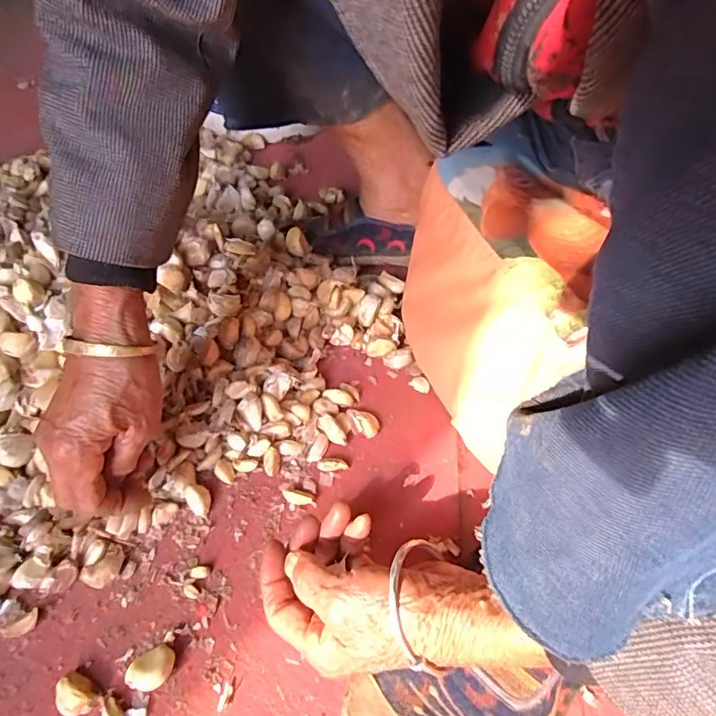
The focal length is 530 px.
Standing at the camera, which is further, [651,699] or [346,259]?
[346,259]

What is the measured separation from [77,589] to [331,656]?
0.19m

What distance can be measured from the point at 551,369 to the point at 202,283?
31.8 centimetres

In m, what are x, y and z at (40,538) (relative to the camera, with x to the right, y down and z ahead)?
(-0.222, 0.126, 0.354)

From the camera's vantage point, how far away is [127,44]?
0.28 meters

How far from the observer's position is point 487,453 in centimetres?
41.2

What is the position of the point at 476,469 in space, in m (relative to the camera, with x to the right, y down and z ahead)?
(0.093, 0.088, 0.418)

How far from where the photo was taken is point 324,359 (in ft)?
1.63

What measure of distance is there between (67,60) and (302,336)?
0.935 ft

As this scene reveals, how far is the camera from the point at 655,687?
198 millimetres

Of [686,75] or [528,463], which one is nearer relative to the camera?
[686,75]

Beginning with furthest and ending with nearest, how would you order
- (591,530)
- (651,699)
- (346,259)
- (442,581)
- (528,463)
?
(346,259)
(442,581)
(651,699)
(528,463)
(591,530)

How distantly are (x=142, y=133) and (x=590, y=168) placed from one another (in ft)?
0.92

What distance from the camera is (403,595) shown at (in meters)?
0.26

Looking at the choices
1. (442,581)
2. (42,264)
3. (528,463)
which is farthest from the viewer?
(42,264)

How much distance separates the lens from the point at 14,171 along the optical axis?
2.197 ft

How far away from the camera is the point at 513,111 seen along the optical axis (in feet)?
0.83

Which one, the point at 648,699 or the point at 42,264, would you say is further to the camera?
the point at 42,264

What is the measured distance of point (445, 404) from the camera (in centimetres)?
45.0

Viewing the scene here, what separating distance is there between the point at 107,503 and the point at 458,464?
259 millimetres

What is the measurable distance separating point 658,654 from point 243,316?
1.241 feet

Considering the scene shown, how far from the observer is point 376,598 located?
0.847 ft

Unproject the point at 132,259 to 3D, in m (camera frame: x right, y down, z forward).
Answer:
(-0.130, -0.056, 0.301)
